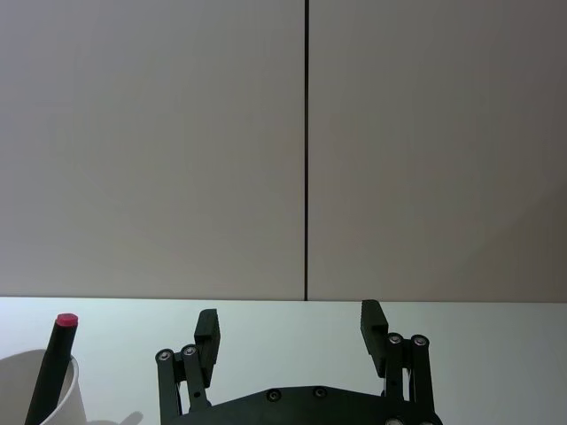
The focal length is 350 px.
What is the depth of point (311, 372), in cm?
39.0
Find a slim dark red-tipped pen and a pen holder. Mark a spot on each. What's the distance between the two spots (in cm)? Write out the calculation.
Slim dark red-tipped pen: pixel (44, 402), depth ≈ 25.1 cm
Pen holder: pixel (19, 367), depth ≈ 27.3 cm
Offset across the image ≈ 3.8 cm
Depth offset = 27.3 - 25.1 = 2.2 cm
Total distance = √(offset across the image² + depth offset²) = √(3.8² + 2.2²) = 4.4 cm
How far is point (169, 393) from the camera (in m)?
0.133
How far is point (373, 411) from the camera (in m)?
0.107
